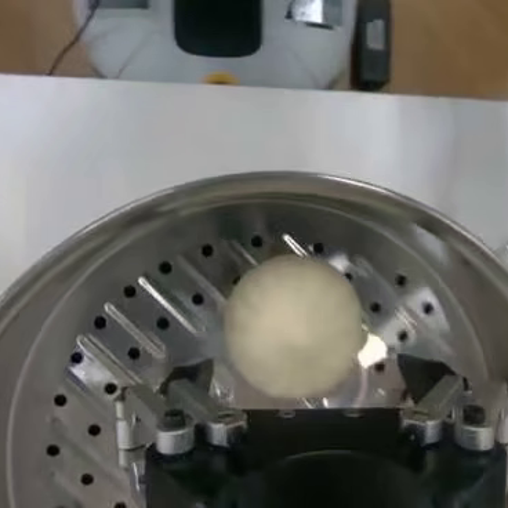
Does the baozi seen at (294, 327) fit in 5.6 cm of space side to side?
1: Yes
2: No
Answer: 2
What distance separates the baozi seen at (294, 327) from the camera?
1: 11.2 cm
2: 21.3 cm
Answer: 2
